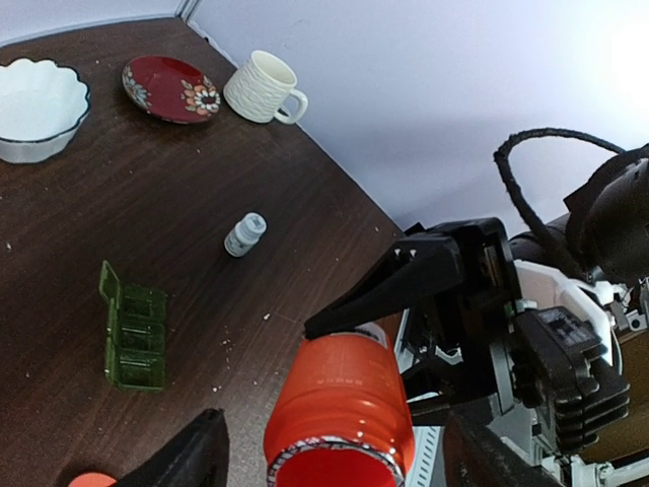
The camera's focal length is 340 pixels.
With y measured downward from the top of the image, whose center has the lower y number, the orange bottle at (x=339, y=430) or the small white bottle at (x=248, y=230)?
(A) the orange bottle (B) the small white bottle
B
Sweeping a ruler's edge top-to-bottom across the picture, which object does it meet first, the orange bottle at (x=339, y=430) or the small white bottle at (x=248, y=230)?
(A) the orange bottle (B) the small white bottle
B
